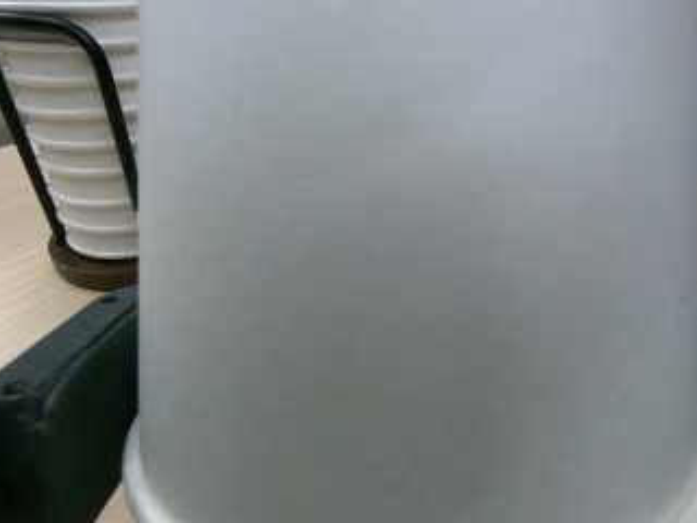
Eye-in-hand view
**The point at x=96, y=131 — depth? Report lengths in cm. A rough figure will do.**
Approximately 22 cm.

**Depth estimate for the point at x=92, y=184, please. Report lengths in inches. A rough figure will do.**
Approximately 9 in.

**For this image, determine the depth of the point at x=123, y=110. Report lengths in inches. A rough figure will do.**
Approximately 8 in.

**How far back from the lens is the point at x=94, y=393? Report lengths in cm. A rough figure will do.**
Approximately 7 cm.

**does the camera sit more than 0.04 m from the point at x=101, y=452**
Yep.

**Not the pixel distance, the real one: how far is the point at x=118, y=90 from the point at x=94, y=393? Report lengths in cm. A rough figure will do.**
Approximately 18 cm.

